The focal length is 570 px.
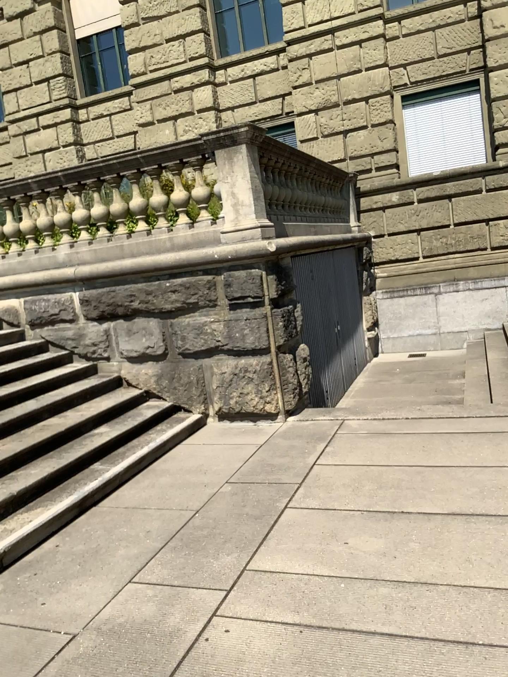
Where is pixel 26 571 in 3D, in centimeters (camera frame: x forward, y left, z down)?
(330, 132, 140)

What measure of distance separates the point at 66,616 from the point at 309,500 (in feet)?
5.35

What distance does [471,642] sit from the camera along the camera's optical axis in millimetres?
2219

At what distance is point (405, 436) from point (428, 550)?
6.11 feet

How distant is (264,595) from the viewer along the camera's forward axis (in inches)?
107

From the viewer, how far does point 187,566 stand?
309 centimetres

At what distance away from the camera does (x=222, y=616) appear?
261 cm

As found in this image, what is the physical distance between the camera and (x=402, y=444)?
4.56 meters

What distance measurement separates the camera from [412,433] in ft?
15.7

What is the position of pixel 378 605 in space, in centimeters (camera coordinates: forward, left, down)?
(253, -56, 123)

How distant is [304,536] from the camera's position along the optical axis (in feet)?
10.6

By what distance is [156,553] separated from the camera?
3293 millimetres

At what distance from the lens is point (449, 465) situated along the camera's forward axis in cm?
401

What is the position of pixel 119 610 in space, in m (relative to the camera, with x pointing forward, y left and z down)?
(2.77, 0.65, 1.37)

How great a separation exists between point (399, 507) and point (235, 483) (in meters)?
1.25
